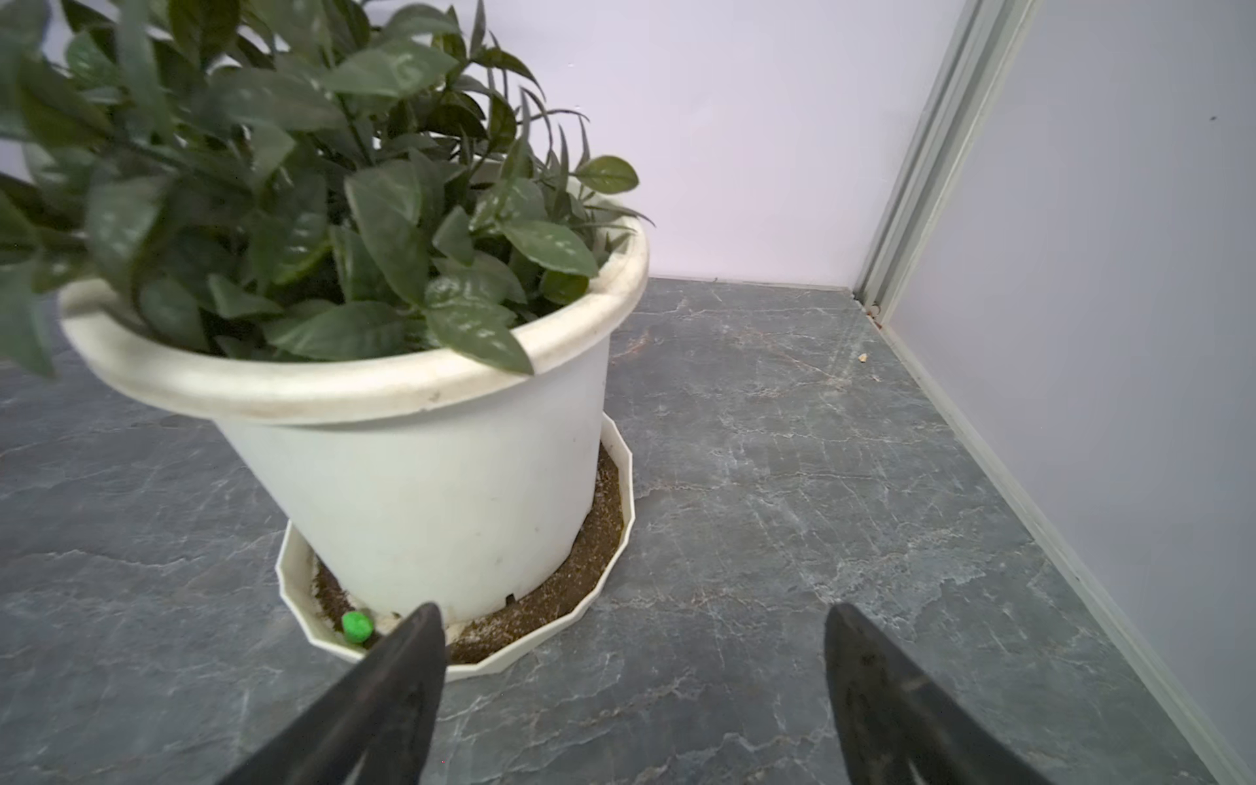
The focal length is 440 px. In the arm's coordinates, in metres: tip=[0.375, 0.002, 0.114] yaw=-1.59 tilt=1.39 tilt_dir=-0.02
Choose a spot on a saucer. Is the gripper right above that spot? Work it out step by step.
Saucer: pixel (299, 598)
Spot straight below the gripper: below the picture
Gap right in the picture ≈ -0.136 m
Gap up in the picture ≈ 0.049 m
Picture right, in the arm's axes = (cos(yaw), sin(yaw)) = (cos(-1.59), sin(-1.59)) = (-0.019, -1.000)
Picture up, in the arm's axes = (-sin(yaw), cos(yaw)) = (1.000, -0.019)
Move = gap right * picture right + gap up * picture up = -0.136 * (-0.019, -1.000) + 0.049 * (1.000, -0.019) = (0.052, 0.135) m
Target = tip + move = (0.375, 0.002) + (0.052, 0.135) = (0.427, 0.137) m
Length of the move = sqrt(0.052^2 + 0.135^2) = 0.145 m
Lined up (within 0.02 m)? 0.145 >= 0.02, so no
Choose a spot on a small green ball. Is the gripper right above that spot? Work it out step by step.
Small green ball: pixel (356, 625)
Spot straight below the gripper: below the picture
Gap right in the picture ≈ -0.111 m
Gap up in the picture ≈ 0.043 m
Picture right, in the arm's axes = (cos(yaw), sin(yaw)) = (cos(-1.59), sin(-1.59)) = (-0.019, -1.000)
Picture up, in the arm's axes = (-sin(yaw), cos(yaw)) = (1.000, -0.019)
Move = gap right * picture right + gap up * picture up = -0.111 * (-0.019, -1.000) + 0.043 * (1.000, -0.019) = (0.045, 0.110) m
Target = tip + move = (0.375, 0.002) + (0.045, 0.110) = (0.420, 0.112) m
Length of the move = sqrt(0.045^2 + 0.110^2) = 0.119 m
Lined up (within 0.02 m)? 0.119 >= 0.02, so no
